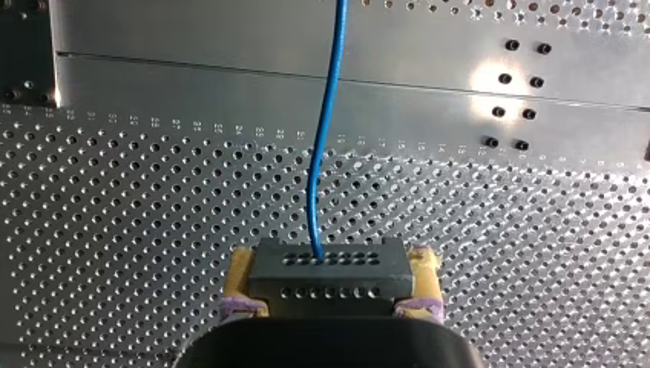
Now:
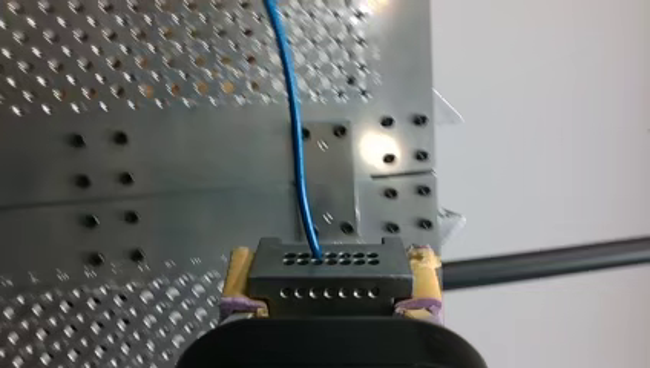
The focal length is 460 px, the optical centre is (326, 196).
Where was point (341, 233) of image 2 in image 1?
out of view
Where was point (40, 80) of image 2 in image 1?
out of view
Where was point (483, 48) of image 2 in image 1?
out of view
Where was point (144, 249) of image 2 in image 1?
[528, 142]
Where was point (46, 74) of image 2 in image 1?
out of view
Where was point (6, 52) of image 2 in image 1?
out of view
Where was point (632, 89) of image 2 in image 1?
out of view
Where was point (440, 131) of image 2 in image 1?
out of view
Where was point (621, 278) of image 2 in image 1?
out of view
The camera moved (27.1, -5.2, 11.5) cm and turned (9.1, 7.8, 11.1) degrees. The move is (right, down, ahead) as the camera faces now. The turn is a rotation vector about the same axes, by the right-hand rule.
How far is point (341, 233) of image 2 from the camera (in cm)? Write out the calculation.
Same point in image 1: out of view, so can't triangulate
Depth ≈ 38.8 cm
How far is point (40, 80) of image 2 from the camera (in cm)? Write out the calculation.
Same point in image 1: out of view, so can't triangulate
Depth ≈ 33.7 cm
